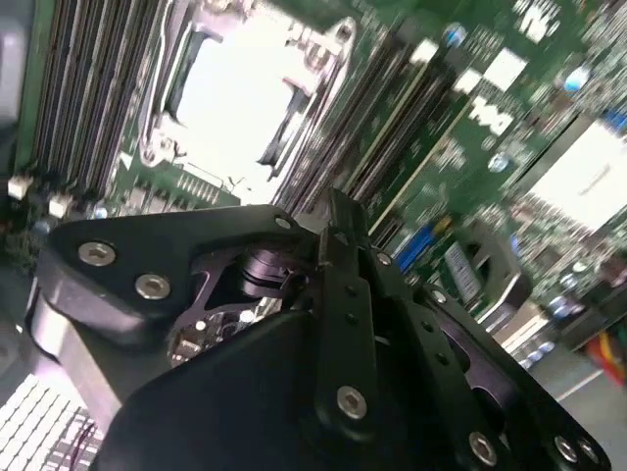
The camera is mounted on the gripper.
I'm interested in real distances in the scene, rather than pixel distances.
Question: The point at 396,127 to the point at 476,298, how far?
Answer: 8.2 cm

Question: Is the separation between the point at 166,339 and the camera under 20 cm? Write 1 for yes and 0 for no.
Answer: 1

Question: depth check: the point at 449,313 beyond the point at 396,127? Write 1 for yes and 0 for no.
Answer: 0

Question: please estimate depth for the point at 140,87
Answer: 17.5 cm

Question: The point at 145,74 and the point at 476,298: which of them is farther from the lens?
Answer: the point at 145,74

